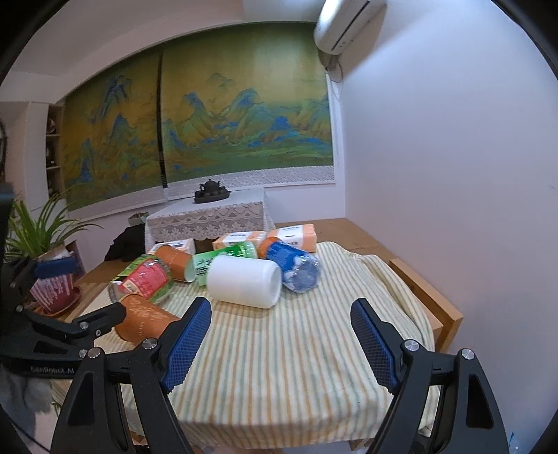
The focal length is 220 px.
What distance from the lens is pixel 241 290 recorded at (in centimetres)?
29.0

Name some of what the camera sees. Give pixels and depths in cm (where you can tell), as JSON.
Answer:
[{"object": "blue cup", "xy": [295, 265], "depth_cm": 32.0}, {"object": "striped cloth", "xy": [296, 367], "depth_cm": 20.6}, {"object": "potted plant", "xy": [55, 292]}, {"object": "lace-covered side table", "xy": [209, 217]}, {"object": "white cup", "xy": [244, 281], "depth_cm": 28.8}, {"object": "green cup", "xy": [239, 251], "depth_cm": 37.6}]

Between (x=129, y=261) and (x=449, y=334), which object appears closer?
(x=449, y=334)

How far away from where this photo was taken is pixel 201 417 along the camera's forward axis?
5.65 inches

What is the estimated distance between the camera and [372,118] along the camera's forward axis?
3.607ft

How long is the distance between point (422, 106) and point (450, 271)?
2.334 ft

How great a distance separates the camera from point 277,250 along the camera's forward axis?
36.7 cm

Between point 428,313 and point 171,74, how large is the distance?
2250mm

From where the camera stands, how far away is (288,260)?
1.086 feet

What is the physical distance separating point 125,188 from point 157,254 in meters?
1.82

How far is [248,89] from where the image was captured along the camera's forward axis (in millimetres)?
1450

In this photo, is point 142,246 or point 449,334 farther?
point 142,246

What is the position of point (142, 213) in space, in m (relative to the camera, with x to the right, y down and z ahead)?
(-1.285, -0.258, 1.691)

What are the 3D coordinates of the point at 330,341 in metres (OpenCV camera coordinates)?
(0.061, 0.120, 0.235)

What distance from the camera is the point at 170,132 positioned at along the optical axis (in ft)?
4.96

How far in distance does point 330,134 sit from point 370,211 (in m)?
0.77

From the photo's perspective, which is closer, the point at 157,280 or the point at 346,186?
the point at 157,280

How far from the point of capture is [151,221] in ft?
3.60
